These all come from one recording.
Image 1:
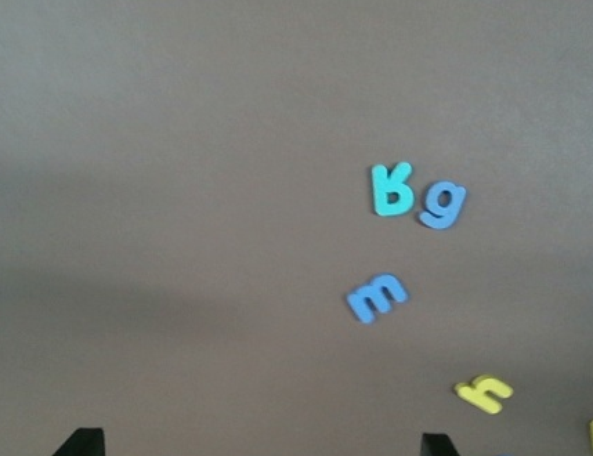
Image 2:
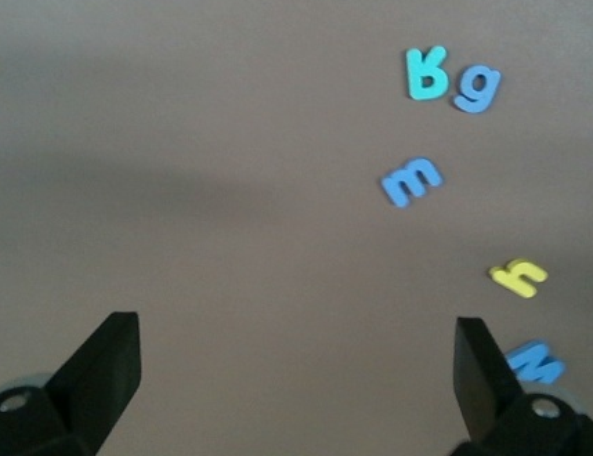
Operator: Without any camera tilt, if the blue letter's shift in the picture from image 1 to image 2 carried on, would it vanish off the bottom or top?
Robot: Top
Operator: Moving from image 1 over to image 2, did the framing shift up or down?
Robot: Down
